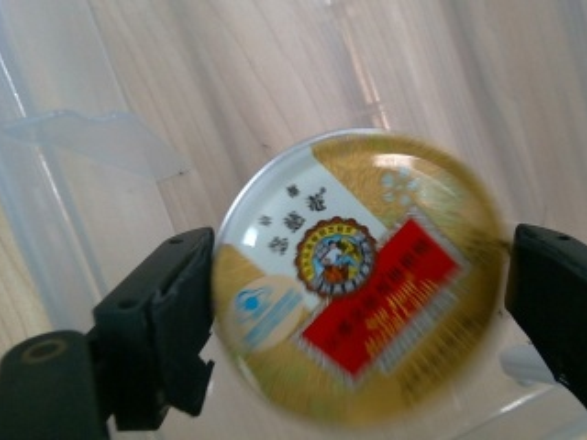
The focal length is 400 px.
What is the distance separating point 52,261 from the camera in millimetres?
171

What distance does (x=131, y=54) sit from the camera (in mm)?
172

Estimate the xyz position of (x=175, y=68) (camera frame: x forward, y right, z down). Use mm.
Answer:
(174, -50, -64)

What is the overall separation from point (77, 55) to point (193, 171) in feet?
0.212

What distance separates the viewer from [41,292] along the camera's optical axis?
0.170 metres

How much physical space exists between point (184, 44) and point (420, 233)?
142 mm

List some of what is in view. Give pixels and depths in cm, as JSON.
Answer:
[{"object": "round tin", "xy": [358, 275], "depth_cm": 8.0}]

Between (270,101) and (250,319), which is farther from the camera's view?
(270,101)

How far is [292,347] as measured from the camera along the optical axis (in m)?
0.080

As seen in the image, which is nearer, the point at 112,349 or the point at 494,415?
the point at 112,349

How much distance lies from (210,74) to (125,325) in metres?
0.136

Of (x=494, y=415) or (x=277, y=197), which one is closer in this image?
(x=277, y=197)

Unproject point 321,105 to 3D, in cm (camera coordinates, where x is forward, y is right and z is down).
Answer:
(18.0, 1.3, -5.2)

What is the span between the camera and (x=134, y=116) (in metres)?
0.173

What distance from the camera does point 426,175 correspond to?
7.9 centimetres

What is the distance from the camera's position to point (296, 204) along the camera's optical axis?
3.18 inches

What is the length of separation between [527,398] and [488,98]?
0.155 meters

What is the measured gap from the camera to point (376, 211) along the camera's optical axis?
80mm
